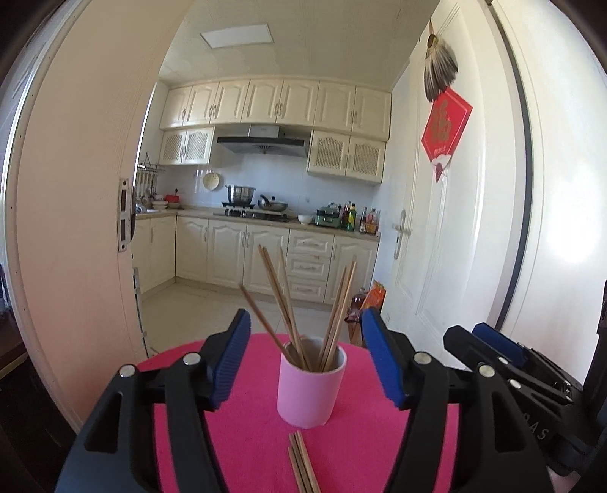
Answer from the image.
The depth at the point at (216,154) is 2.3 m.
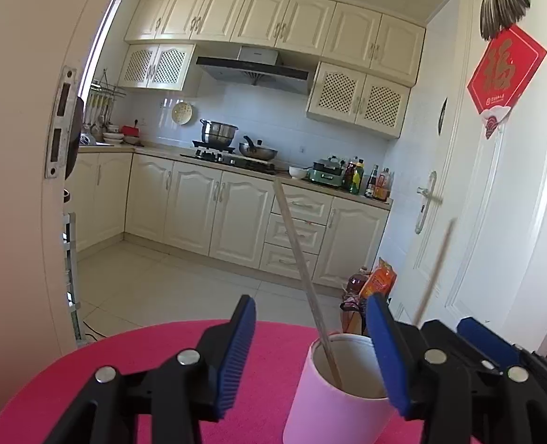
The depth at the point at (324,14) is 1.8 m.
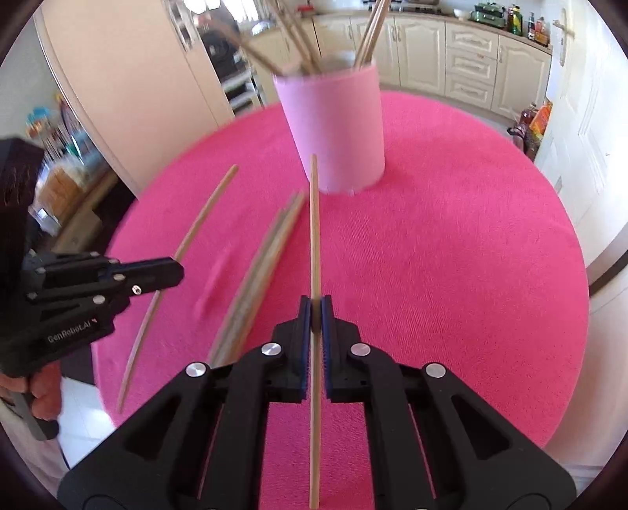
The depth at the point at (457,375) is 0.1 m.
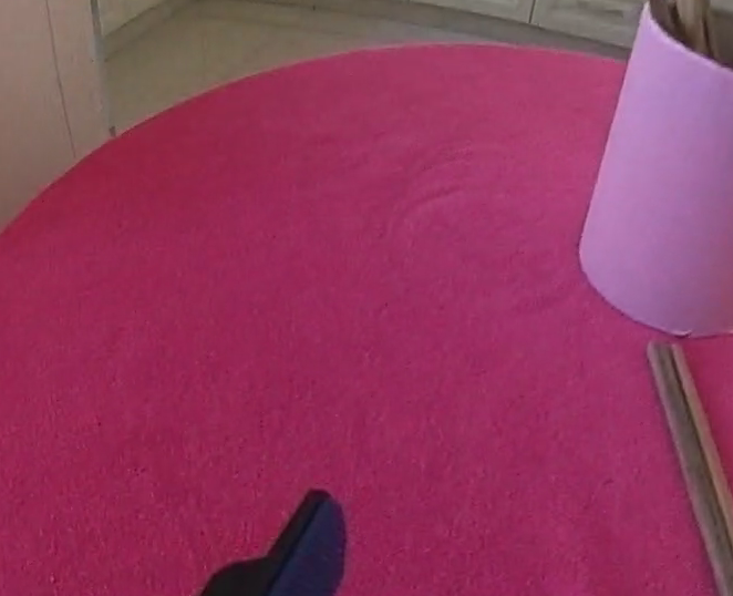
The depth at the point at (116,512) is 0.2 m.
